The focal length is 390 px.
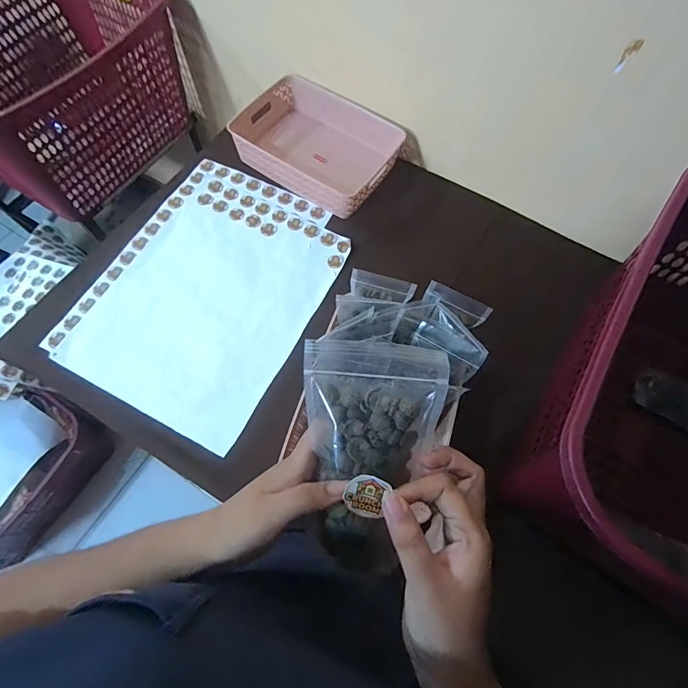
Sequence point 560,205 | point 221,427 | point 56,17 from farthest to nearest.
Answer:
point 56,17 > point 560,205 > point 221,427

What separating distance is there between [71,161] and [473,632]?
109.2 cm

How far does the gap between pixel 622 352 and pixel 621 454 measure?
0.212m

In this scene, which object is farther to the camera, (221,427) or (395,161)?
(395,161)

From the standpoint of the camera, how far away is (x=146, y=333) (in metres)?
0.703

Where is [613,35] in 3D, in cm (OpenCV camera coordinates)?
(50.7, -58.1, 72.7)

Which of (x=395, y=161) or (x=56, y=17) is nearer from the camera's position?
(x=395, y=161)

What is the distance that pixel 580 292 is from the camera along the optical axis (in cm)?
77.7

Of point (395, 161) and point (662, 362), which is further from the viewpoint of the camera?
point (395, 161)

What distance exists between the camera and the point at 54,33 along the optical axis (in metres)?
1.023

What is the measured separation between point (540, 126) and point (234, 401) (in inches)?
32.79

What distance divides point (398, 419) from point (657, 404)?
72.4 cm

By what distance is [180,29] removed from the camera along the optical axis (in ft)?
3.126

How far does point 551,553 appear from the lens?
0.628 metres

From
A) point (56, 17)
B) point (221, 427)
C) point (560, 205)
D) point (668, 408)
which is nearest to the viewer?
point (221, 427)

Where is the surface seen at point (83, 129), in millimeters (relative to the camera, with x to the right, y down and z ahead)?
(-567, -468, 840)

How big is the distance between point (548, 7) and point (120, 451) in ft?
5.384

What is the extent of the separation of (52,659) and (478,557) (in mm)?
225

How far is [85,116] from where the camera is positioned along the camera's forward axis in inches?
32.62

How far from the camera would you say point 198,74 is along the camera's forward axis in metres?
1.052

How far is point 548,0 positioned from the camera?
748 millimetres

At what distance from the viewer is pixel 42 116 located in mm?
755

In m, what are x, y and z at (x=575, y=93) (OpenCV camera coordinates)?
(0.463, -0.501, 0.770)
